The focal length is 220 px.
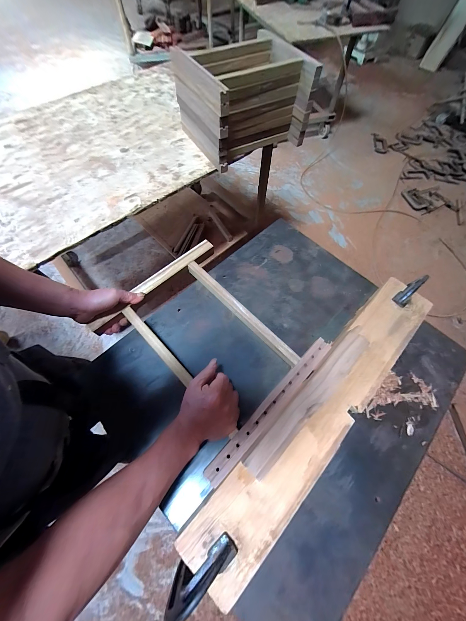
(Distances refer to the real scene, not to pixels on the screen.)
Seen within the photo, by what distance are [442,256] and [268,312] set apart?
77.51 inches

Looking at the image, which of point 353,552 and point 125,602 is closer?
point 353,552

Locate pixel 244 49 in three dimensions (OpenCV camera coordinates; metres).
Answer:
(0.041, -0.915, 0.775)

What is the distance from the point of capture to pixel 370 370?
0.426 m

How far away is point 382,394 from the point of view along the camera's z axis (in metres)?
0.452

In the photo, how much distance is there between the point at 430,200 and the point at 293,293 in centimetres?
232.8

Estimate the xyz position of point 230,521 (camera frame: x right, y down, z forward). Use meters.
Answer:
(-0.003, 0.305, 0.328)

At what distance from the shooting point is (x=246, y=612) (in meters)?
0.326

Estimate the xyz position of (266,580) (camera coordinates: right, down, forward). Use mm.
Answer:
(50, 400, 336)

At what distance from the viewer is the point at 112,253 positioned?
5.099 feet

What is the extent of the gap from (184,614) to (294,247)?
66.2cm

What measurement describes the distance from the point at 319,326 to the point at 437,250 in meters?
1.905

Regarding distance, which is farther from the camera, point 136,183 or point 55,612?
point 136,183

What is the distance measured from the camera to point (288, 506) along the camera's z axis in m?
0.336

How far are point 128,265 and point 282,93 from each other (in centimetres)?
124.0

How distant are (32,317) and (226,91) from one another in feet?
4.822

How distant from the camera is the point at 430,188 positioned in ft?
6.627

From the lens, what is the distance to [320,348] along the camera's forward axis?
459 mm

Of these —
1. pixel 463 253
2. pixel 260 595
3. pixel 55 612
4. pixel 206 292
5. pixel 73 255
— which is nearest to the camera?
pixel 55 612

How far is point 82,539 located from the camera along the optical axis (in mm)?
236

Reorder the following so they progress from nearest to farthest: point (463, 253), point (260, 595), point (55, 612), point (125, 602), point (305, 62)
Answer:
point (55, 612) < point (260, 595) < point (305, 62) < point (125, 602) < point (463, 253)

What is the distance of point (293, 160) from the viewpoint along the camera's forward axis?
84.32 inches

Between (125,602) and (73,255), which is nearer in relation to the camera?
(125,602)
